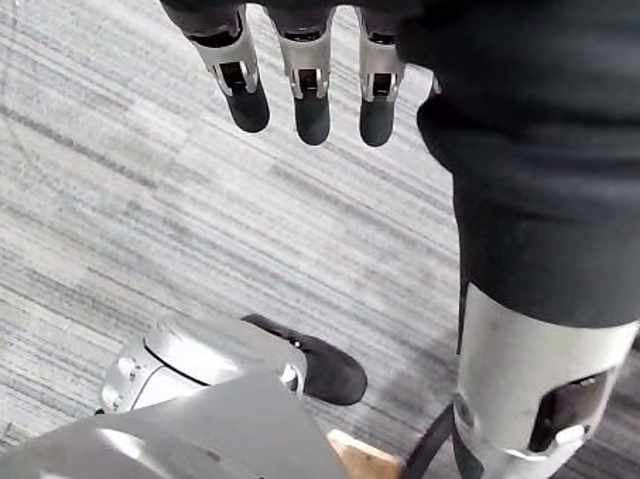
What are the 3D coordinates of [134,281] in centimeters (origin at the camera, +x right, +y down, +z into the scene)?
(-22.9, 5.3, 55.5)

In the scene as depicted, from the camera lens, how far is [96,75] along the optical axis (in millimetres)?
596

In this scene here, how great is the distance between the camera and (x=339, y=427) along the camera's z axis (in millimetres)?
535

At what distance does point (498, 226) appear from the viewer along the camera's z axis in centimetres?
6.6

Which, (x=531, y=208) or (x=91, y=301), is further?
(x=91, y=301)

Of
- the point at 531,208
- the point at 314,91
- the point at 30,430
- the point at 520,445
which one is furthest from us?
the point at 30,430

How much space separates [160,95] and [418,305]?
445 mm

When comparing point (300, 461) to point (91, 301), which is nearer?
point (300, 461)

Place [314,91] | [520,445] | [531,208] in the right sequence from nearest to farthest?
[531,208], [520,445], [314,91]

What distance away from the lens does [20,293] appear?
553 millimetres

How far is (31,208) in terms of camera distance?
56.8cm

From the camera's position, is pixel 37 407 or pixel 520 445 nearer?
pixel 520 445

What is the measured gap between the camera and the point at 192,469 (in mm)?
133

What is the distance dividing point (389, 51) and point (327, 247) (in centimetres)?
42.8

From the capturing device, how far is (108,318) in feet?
1.800

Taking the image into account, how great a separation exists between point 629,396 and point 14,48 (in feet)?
3.079

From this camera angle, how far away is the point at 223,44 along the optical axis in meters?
0.138

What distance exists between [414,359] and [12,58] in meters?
0.657

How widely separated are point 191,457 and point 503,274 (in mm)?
117

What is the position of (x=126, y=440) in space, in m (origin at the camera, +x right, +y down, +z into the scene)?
(-0.057, 0.059, 0.131)

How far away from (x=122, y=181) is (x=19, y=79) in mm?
191

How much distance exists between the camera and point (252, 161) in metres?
0.583

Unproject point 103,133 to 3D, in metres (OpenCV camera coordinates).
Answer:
(-0.278, -0.137, 0.584)
